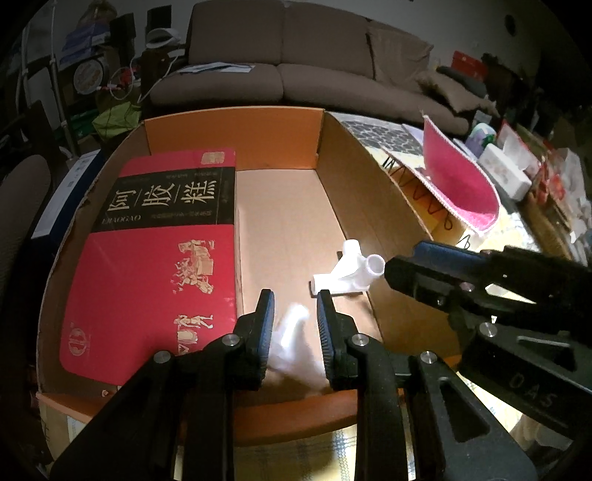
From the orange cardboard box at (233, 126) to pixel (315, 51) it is 1.370 m.
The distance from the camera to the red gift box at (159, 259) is 0.117 m.
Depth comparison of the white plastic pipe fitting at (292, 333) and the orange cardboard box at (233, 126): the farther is the orange cardboard box.
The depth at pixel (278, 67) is 1.012 m.
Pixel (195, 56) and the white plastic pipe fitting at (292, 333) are 1.592 m apart.
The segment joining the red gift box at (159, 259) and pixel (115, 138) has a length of 1.246 m.
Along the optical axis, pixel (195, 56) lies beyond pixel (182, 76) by 0.267 m.
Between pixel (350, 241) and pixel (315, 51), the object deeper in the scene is pixel (315, 51).
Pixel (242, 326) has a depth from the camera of 0.091 m.
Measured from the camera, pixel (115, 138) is 0.841 m away.
